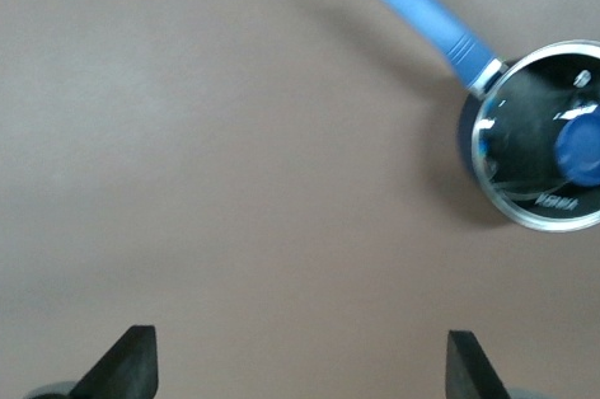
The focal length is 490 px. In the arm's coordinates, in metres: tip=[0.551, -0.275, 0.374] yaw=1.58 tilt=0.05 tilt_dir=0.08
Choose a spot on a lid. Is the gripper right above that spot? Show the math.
Lid: pixel (571, 151)
Where the gripper would land: (322, 179)
Gap right in the image: about 0.209 m
Gap up in the image: about 0.041 m
Image right, in the arm's axes = (cos(yaw), sin(yaw)) = (cos(1.58), sin(1.58)) = (-0.009, 1.000)
Image up, in the arm's axes = (-sin(yaw), cos(yaw)) = (-1.000, -0.009)
Move = gap right * image right + gap up * image up = 0.209 * (-0.009, 1.000) + 0.041 * (-1.000, -0.009) = (-0.043, 0.209) m
Goal = tip + move = (0.551, -0.275) + (-0.043, 0.209) = (0.508, -0.066) m
Distance to move = sqrt((-0.043)^2 + 0.209^2) = 0.213 m
Lined up (within 0.02 m)? 0.213 >= 0.02, so no
